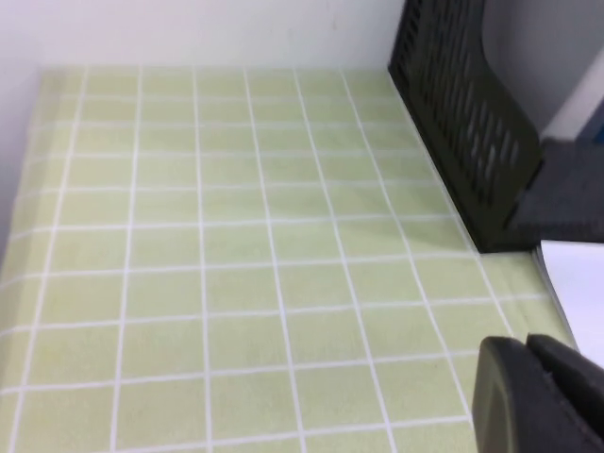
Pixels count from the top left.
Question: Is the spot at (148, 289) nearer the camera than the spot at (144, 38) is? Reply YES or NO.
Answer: YES.

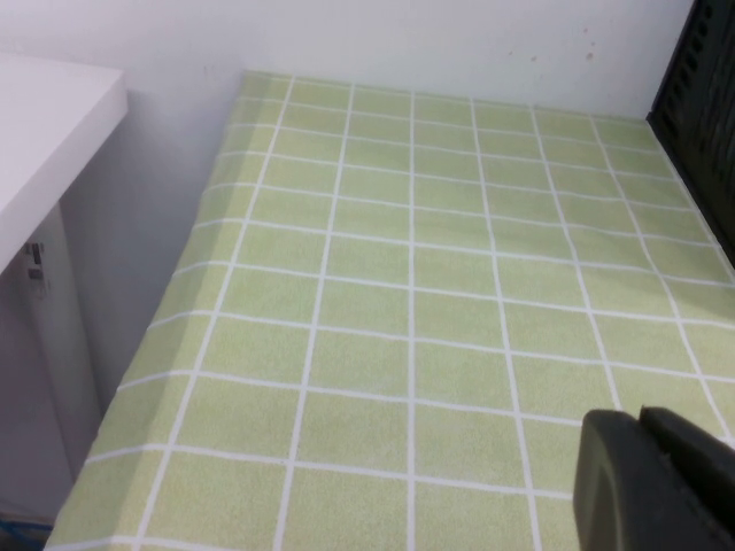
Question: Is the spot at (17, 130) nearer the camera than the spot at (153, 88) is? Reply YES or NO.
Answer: YES.

